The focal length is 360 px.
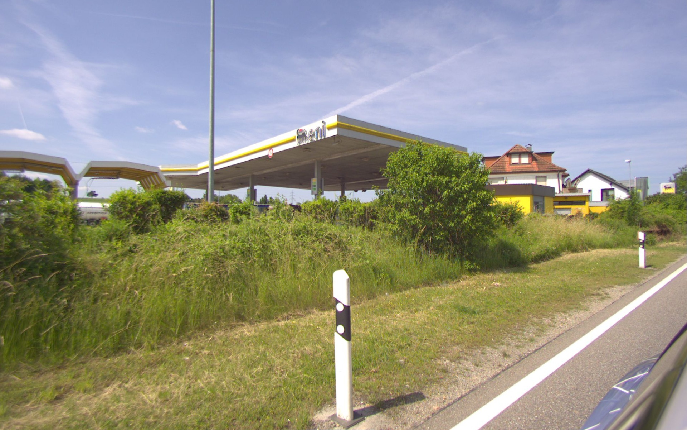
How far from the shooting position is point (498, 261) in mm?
10006

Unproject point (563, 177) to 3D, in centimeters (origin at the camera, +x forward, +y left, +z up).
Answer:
(4033, -2552, 369)

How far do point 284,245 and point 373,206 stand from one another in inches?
181

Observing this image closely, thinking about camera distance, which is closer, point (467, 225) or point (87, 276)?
point (87, 276)

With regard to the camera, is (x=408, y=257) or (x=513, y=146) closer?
(x=408, y=257)

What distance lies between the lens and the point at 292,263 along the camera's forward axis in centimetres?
656

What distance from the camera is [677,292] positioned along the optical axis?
23.0 feet

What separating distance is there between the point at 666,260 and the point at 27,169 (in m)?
33.9

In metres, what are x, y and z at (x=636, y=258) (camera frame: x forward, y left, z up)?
(11.94, -10.01, -1.53)

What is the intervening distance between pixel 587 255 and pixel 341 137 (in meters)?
12.0

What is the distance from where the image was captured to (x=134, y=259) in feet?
17.4

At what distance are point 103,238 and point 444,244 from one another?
749cm

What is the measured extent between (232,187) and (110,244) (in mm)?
43138

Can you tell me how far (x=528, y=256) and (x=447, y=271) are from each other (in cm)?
431

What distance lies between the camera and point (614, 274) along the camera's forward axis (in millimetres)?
9315

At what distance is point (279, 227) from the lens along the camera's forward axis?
23.8 feet

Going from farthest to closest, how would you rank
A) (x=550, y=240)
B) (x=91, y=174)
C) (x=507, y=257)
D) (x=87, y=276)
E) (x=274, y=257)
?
1. (x=91, y=174)
2. (x=550, y=240)
3. (x=507, y=257)
4. (x=274, y=257)
5. (x=87, y=276)

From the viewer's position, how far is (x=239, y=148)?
26.1 meters

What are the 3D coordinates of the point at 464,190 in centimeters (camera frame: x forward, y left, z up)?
(907, -322, 51)

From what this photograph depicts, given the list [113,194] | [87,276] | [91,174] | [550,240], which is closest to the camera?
[87,276]

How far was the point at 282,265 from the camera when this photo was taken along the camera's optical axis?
6523 mm

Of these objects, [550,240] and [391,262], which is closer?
[391,262]

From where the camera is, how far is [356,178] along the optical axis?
36637 millimetres
